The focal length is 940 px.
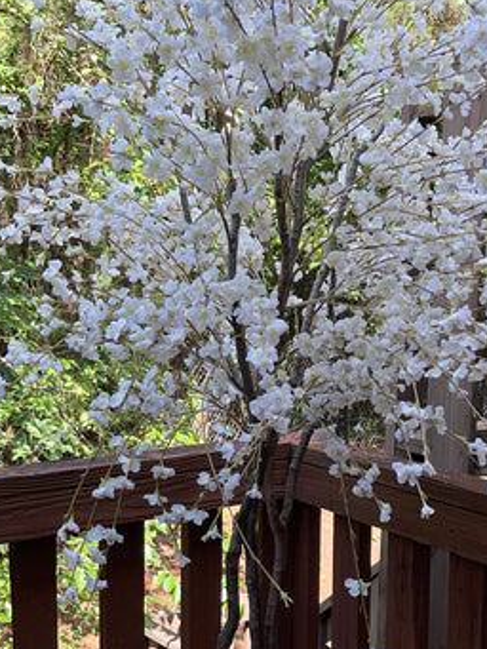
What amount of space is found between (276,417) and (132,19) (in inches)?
17.6

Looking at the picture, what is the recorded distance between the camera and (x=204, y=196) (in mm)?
1155

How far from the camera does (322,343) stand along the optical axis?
3.54 ft

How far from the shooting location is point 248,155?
1.00 meters

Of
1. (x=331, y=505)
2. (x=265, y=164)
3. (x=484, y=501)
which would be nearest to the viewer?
(x=265, y=164)

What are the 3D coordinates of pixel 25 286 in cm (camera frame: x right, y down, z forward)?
(-103, -17, 448)

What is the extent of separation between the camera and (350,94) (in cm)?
103

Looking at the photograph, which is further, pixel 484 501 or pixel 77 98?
pixel 484 501

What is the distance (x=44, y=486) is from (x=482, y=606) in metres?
0.66

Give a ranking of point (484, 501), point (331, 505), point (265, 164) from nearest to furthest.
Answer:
point (265, 164), point (484, 501), point (331, 505)

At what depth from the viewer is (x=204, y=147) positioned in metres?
1.00

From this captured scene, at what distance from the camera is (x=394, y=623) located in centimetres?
147

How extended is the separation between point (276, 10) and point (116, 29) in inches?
7.6

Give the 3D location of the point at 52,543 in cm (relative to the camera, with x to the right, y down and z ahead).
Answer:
(-28, 32, 136)

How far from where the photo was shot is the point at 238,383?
1133 millimetres

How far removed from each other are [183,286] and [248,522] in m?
0.41

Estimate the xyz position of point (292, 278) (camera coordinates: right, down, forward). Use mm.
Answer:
(56, -51, 1084)

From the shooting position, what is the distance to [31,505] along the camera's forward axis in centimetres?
132

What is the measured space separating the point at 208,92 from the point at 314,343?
0.97 feet

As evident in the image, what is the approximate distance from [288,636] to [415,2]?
3.72ft

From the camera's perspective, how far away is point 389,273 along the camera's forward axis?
1118mm

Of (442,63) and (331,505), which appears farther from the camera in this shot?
(331,505)

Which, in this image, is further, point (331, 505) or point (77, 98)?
point (331, 505)
